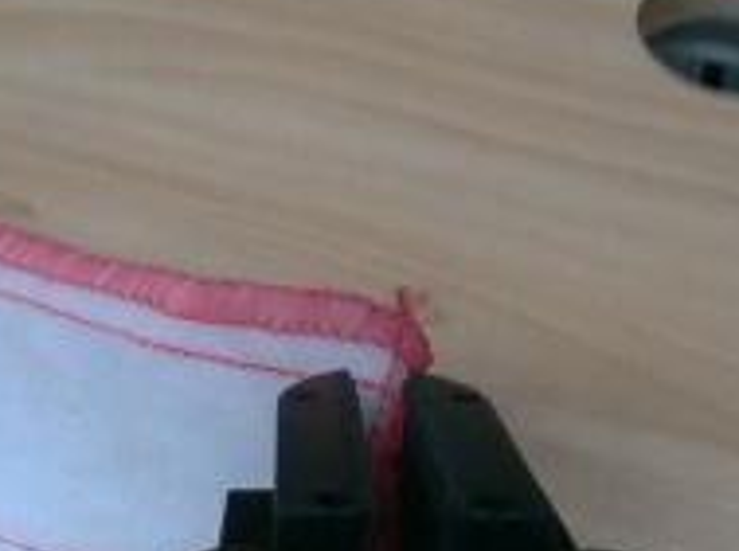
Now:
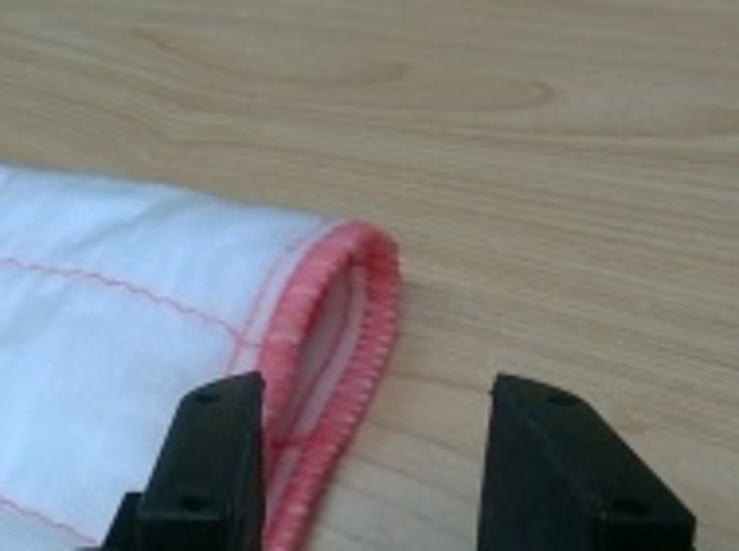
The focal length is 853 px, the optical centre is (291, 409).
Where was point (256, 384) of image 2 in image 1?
on the gripper
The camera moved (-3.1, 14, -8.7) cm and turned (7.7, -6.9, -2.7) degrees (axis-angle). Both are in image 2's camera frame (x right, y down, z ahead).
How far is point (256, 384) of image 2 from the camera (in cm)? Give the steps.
Match in image 1: it moves with the camera, so can't triangulate
Estimated depth ≈ 10.6 cm
